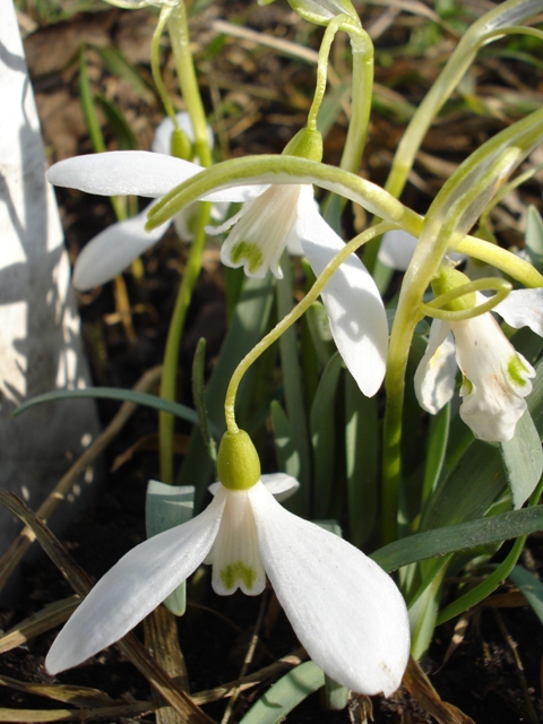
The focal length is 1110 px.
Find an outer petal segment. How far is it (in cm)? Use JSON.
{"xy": [334, 598], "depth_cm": 11.4}
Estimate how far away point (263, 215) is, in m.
0.13
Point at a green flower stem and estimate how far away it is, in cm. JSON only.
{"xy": [177, 341], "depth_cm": 17.2}
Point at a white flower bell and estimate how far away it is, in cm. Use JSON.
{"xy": [242, 560], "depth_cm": 12.5}
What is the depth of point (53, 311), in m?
0.17
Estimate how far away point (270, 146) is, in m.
0.26
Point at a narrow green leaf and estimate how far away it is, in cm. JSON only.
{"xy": [119, 396], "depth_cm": 15.1}
